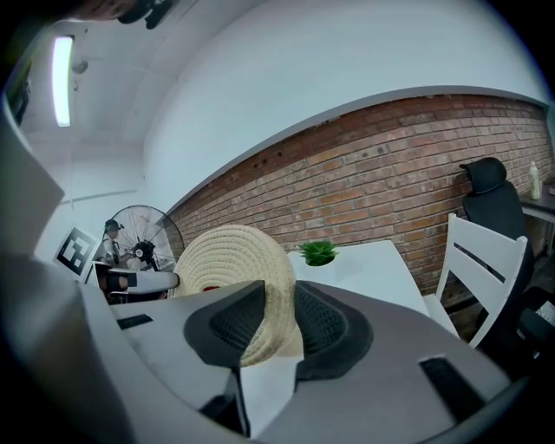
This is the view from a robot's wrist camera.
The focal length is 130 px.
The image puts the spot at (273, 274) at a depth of eleven centimetres.
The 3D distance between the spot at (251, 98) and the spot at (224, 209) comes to eighty-six centimetres.
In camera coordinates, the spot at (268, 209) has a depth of eighty-eight centimetres.
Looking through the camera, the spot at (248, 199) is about ninety-five centimetres away.
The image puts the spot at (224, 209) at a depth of one hundred ten centimetres.
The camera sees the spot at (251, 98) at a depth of sixty-two centimetres.
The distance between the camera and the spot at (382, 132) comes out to forty-eight centimetres.
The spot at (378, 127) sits forty-nine centimetres from the camera.
